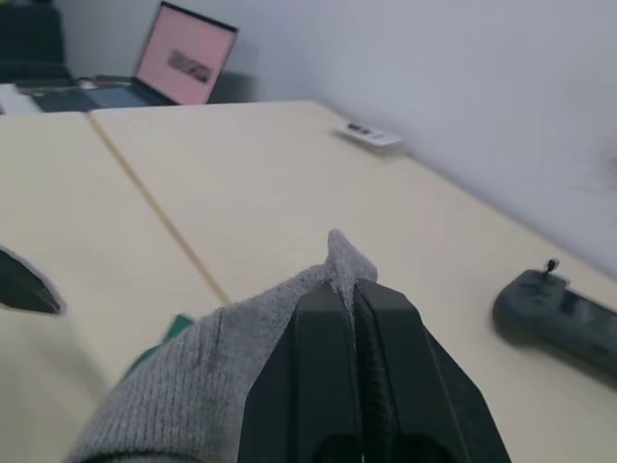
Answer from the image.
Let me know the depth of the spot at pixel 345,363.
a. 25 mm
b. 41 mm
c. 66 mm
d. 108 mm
c.
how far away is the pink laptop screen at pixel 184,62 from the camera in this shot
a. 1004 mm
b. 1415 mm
a.
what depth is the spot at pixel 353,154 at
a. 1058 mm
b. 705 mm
b.
